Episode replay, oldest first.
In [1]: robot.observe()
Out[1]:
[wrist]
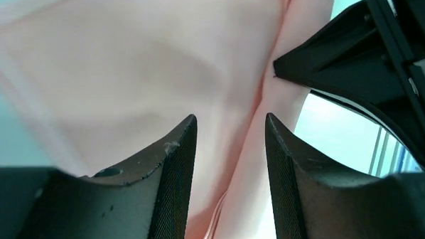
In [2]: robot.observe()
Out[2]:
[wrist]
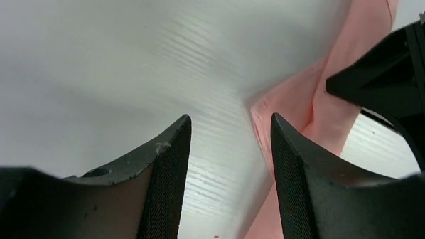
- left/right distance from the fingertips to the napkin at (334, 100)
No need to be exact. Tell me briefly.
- 87 millimetres to the right or so.
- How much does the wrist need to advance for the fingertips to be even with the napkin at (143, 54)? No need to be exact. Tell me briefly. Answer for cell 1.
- About 36 millimetres.
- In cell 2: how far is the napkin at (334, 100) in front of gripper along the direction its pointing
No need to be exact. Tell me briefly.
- The napkin at (334, 100) is 55 millimetres ahead.
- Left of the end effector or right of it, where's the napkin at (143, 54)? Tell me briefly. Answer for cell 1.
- For the napkin at (143, 54), it's left.
